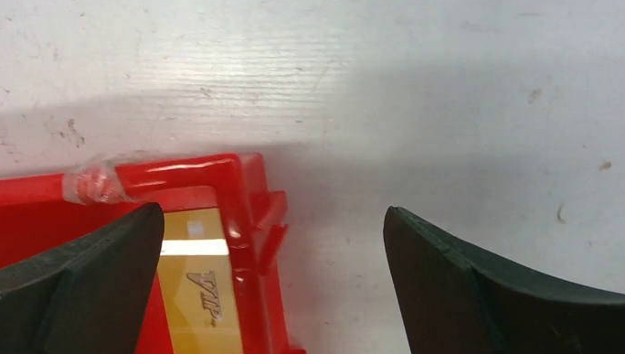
Question: depth from camera for the gold card at <202, 285>
No need to be exact. Tell me briefly.
Answer: Depth: 9 inches.

Question: What is the Euclidean distance between the gold card at <202, 285> and point <351, 61>? No need to be exact. Tell me briefly.
Answer: Around 6 inches.

Question: Work out how far point <365, 254> is from the camera's viewpoint. No need to be exact. Tell me briefly.
Answer: Estimated at 8 inches.

Question: What is the depth value of point <208, 145>? No need to be exact. Answer in a sentence.
Answer: It's about 8 inches away.

